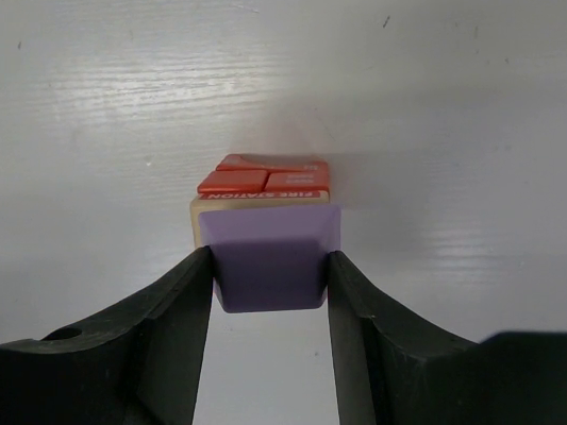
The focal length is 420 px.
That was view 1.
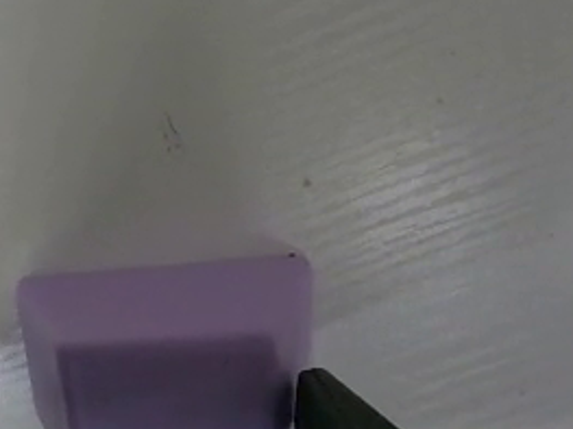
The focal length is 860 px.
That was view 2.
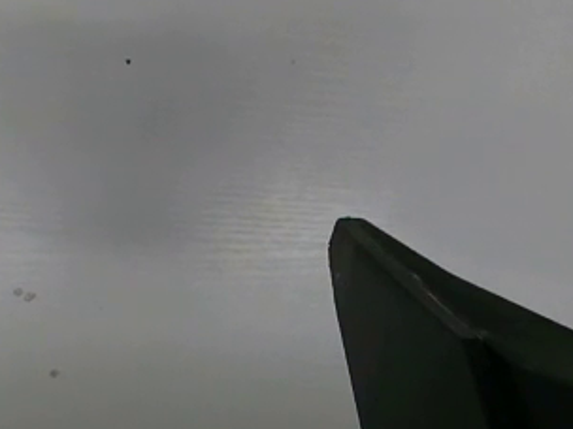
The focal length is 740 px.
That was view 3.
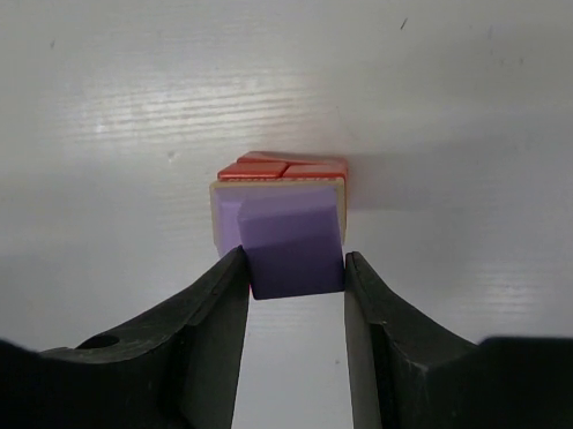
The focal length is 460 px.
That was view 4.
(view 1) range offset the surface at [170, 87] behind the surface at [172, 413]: 13.7 cm
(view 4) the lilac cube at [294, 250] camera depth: 14.0 cm
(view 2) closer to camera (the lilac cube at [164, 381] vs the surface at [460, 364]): The lilac cube at [164, 381]
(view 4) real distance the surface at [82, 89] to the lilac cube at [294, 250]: 20.3 cm
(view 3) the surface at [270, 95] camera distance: 29.7 cm
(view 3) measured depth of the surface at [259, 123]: 29.9 cm
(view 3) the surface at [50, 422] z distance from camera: 31.7 cm
